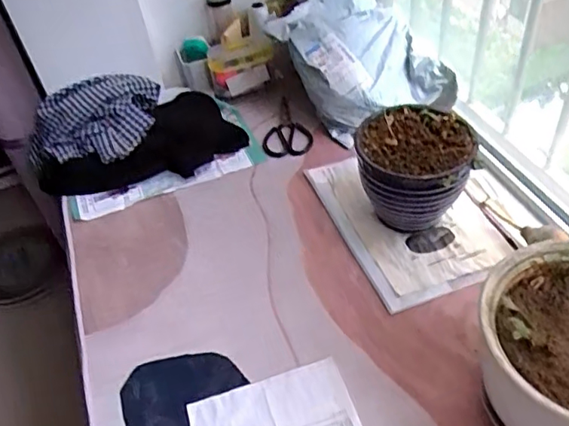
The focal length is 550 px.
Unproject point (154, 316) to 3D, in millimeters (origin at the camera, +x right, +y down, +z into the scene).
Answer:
(-200, 159, 845)

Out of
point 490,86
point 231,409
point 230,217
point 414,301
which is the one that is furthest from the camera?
point 490,86

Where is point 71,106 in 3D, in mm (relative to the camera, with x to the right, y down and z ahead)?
(-440, -221, 1145)

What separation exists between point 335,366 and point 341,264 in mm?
168

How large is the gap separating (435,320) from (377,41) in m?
0.587

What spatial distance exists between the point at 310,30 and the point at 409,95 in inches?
9.40

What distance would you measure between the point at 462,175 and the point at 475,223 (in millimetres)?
145

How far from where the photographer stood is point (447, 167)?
790 millimetres

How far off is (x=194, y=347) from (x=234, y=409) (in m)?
0.113

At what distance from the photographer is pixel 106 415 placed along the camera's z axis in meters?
0.738

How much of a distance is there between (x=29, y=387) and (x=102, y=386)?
1394 mm

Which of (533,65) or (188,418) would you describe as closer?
(188,418)

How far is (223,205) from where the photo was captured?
0.999 metres

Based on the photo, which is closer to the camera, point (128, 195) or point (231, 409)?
point (231, 409)

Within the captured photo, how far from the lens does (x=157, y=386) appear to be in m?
0.761

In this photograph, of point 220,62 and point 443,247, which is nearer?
point 443,247

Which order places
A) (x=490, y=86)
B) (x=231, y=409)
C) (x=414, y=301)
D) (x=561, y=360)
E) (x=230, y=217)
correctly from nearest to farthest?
(x=561, y=360) → (x=231, y=409) → (x=414, y=301) → (x=230, y=217) → (x=490, y=86)

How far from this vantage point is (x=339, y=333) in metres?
0.783

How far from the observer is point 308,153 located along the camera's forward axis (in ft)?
3.548

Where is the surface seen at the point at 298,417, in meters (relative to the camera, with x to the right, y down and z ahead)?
(0.019, 0.265, 0.710)

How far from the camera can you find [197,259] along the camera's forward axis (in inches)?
36.06

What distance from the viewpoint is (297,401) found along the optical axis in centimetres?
72.9

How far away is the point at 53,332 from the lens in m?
1.874
